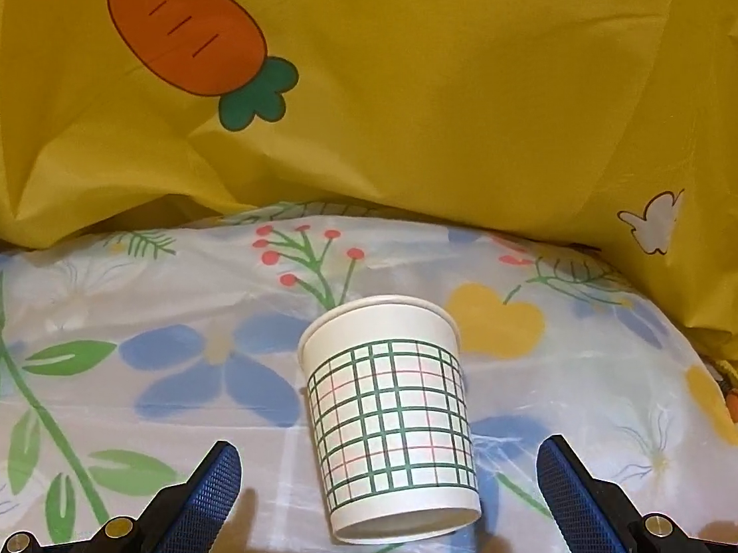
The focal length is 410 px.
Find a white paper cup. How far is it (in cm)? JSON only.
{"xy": [394, 433], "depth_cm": 12.1}
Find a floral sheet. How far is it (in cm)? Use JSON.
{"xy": [95, 394], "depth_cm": 15.9}
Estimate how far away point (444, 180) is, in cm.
25.5
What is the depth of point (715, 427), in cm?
20.1
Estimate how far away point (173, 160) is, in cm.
24.8
